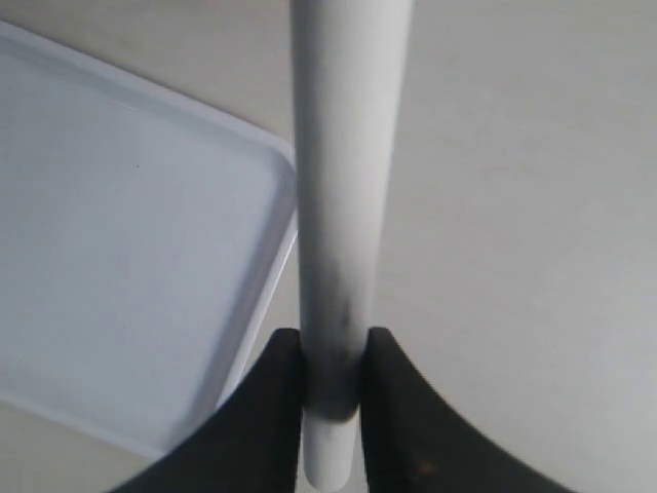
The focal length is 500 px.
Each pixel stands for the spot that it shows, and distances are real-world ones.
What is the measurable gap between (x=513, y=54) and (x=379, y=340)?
0.669 ft

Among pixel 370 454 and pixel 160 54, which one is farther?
pixel 160 54

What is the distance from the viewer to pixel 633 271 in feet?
0.887

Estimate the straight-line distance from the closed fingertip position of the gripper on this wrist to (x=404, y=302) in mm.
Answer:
163

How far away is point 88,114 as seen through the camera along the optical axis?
27.2 cm

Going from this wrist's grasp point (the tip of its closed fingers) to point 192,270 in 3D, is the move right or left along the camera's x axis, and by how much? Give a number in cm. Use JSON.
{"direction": "left", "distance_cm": 7.6}

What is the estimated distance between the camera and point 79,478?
0.988 ft

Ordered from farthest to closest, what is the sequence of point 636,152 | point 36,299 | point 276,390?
point 36,299 → point 636,152 → point 276,390

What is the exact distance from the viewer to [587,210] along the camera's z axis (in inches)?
10.52

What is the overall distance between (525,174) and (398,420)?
8.52 inches

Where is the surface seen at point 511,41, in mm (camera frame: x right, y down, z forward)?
(93, -93, 257)

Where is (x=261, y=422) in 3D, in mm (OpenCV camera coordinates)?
(-10, 30, 78)

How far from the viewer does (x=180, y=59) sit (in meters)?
0.266

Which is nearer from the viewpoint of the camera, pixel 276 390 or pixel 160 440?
pixel 276 390

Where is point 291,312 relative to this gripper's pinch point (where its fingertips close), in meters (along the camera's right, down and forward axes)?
(-0.022, 0.014, 0.161)

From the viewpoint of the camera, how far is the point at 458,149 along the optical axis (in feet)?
0.872

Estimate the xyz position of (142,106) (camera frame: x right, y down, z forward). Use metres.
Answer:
(-0.098, -0.064, 0.270)

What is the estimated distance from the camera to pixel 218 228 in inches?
10.91

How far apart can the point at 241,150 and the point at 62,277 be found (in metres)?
0.125

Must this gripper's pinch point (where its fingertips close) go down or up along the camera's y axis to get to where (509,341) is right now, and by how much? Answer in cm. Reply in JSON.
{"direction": "down", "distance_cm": 2.9}

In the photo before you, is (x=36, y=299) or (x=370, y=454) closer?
(x=370, y=454)

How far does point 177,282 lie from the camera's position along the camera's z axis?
0.282 m

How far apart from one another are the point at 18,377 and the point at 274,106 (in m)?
0.214

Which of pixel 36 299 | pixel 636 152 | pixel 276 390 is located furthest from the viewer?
pixel 36 299

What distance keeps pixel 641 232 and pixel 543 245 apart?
5.0 centimetres

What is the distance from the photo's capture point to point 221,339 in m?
0.285

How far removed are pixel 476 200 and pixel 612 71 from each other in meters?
0.092
